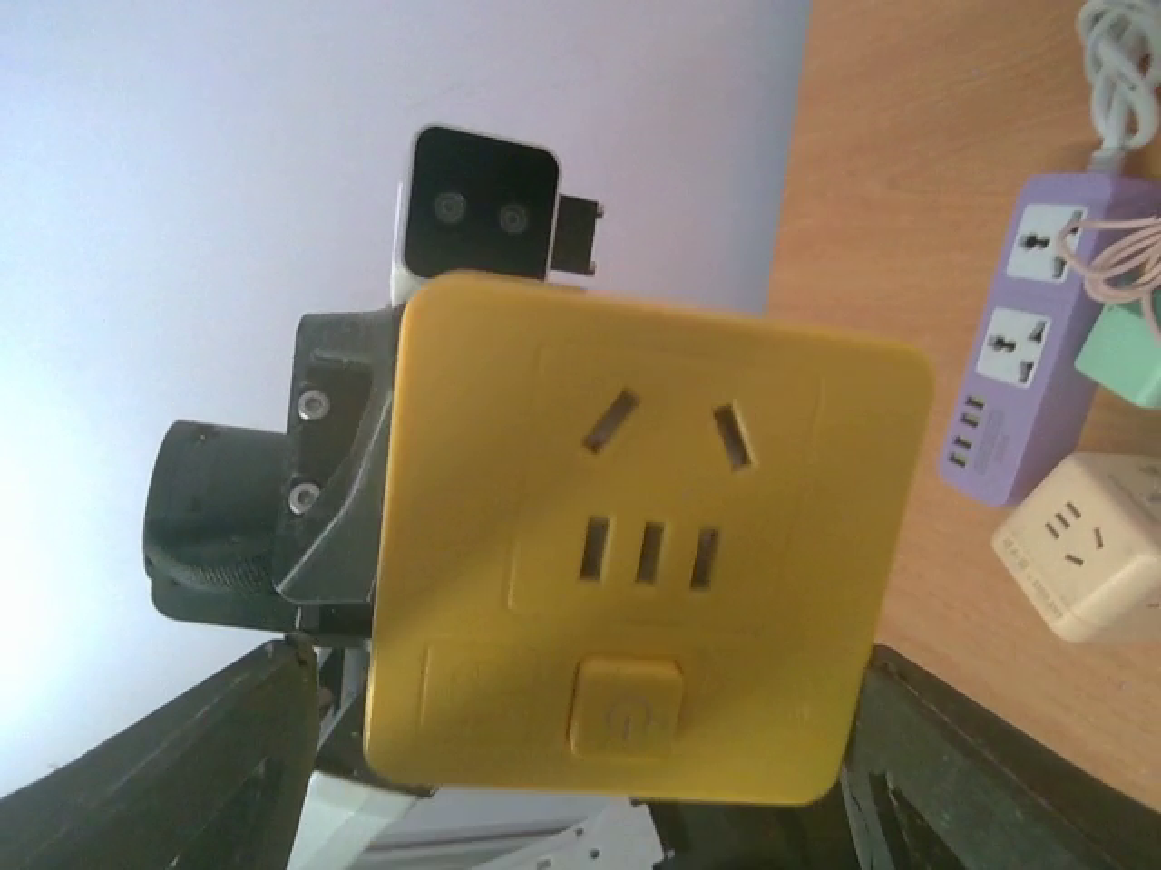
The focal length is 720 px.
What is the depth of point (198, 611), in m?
0.25
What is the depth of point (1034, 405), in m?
0.33
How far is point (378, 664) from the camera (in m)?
0.08
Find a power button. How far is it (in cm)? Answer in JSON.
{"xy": [626, 707], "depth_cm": 8.2}
